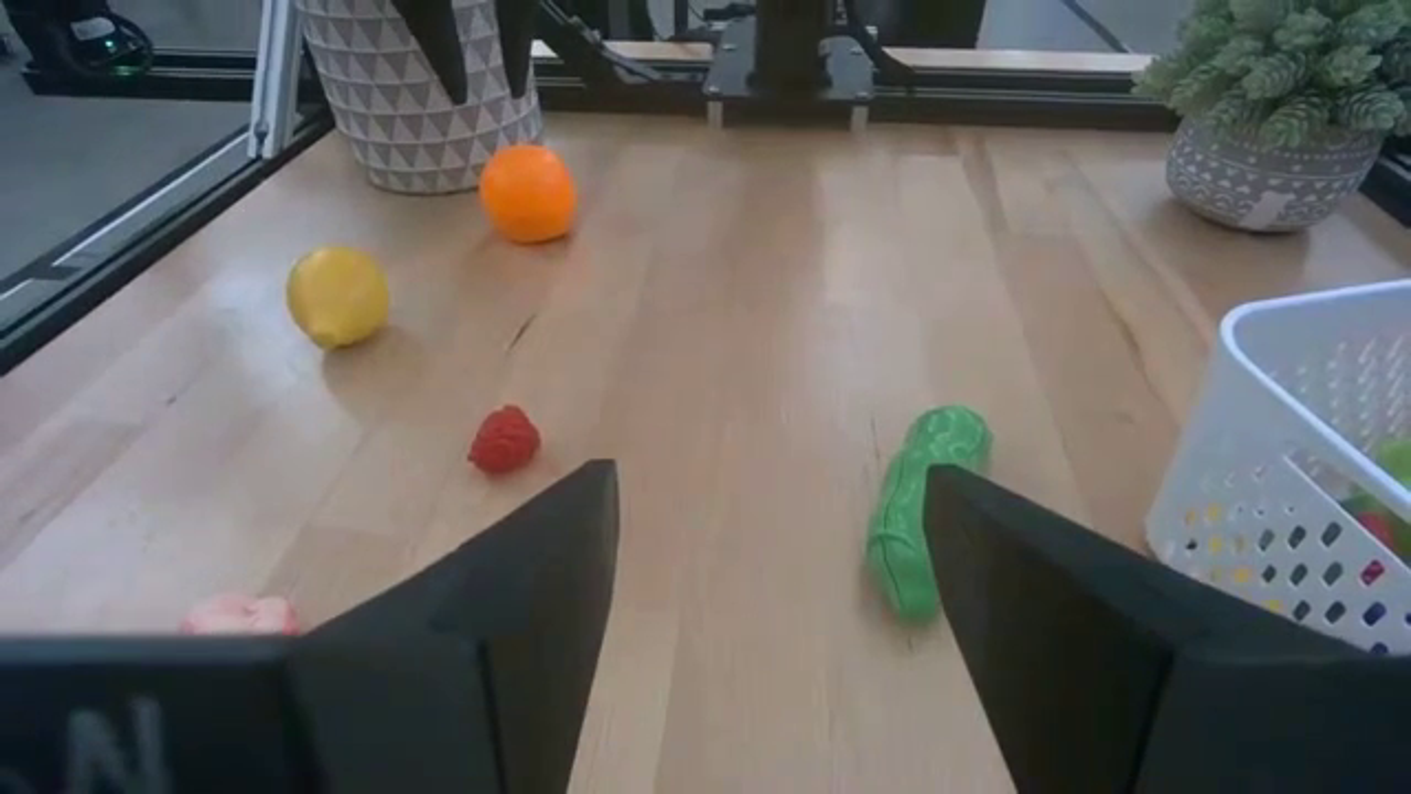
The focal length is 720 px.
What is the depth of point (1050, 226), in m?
0.422
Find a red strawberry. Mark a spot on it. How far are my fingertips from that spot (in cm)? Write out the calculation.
Where the fingertips would meet: at (772, 512), depth ≈ 10.9 cm
Red strawberry: at (508, 437), depth ≈ 27.2 cm
Ahead = object depth - fingertip depth = 27.2 - 10.9 = 16.3 cm
Right of the fingertips ≈ -8.5 cm
Down from the fingertips ≈ -0.1 cm
Straight-line distance = sqrt(ahead^2 + right^2 + down^2) = sqrt(16.3^2 + (-8.5)^2 + (-0.1)^2) = 18.4 cm
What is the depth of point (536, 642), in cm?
7.1
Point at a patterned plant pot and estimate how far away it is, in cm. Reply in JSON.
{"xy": [1257, 188], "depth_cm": 38.2}
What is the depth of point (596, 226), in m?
0.427
